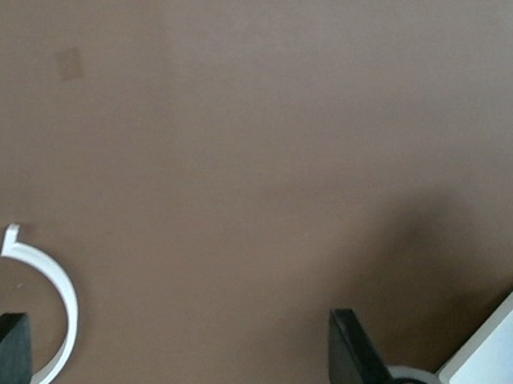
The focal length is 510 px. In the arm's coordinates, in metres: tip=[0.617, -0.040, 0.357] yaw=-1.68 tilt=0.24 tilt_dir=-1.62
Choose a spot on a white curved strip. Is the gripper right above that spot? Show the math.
White curved strip: pixel (15, 250)
Where the gripper would land: (120, 168)
Gap right in the image ≈ -0.104 m
Gap up in the image ≈ -0.073 m
Image right, in the arm's axes = (cos(yaw), sin(yaw)) = (cos(-1.68), sin(-1.68)) = (-0.109, -0.994)
Image up, in the arm's axes = (-sin(yaw), cos(yaw)) = (0.994, -0.109)
Move = gap right · image right + gap up · image up = -0.104 · (-0.109, -0.994) + (-0.073) · (0.994, -0.109) = (-0.061, 0.111) m
New position = tip + move = (0.617, -0.040) + (-0.061, 0.111) = (0.556, 0.071) m
Length of the move = √((-0.061)² + 0.111²) = 0.127 m
Lined up (within 0.02 m)? 0.127 ≥ 0.02, so no
